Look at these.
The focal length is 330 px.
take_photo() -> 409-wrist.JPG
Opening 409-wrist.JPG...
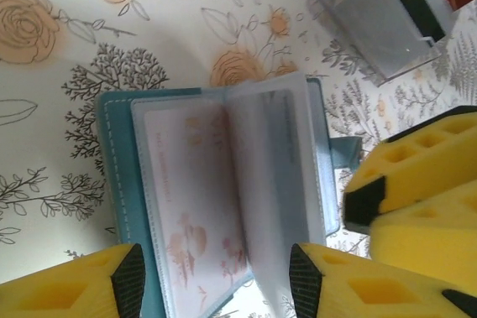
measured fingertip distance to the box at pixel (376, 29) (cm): 21.2
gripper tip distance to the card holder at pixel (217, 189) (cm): 4.7
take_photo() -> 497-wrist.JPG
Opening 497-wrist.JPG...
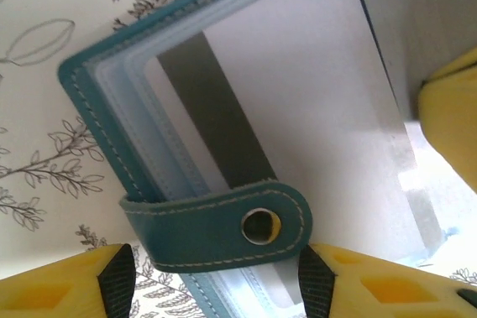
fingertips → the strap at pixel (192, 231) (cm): 1.5
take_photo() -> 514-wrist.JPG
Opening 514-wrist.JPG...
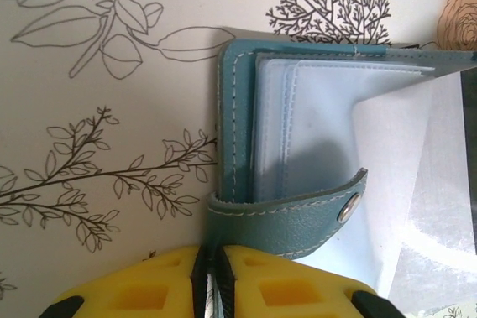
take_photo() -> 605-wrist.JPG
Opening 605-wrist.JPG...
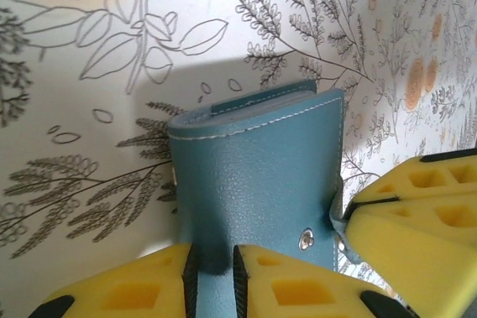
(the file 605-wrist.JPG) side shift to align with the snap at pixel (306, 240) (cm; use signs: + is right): 3.1
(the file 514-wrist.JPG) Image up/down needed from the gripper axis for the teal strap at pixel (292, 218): up
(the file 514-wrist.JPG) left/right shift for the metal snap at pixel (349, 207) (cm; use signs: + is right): 3.7
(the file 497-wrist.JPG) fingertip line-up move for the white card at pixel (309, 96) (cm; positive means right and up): (2.4, 4.4)
